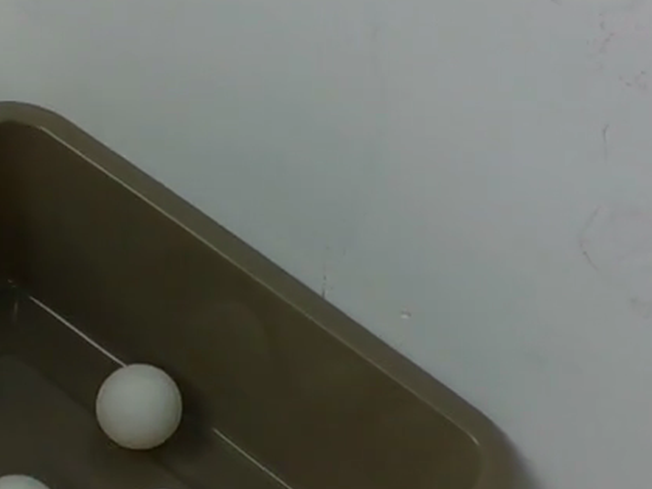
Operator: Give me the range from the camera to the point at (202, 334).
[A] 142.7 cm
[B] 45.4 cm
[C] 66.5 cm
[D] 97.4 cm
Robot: [C] 66.5 cm
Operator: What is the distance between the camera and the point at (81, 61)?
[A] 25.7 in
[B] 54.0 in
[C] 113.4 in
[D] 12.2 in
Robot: [A] 25.7 in
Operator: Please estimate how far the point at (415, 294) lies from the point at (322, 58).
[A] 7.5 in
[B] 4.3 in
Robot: [B] 4.3 in
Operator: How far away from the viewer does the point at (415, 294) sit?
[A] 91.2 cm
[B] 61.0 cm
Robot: [B] 61.0 cm
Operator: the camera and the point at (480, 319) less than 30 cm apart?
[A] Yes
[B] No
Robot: [B] No
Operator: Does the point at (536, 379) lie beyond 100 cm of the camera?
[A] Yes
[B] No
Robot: [B] No
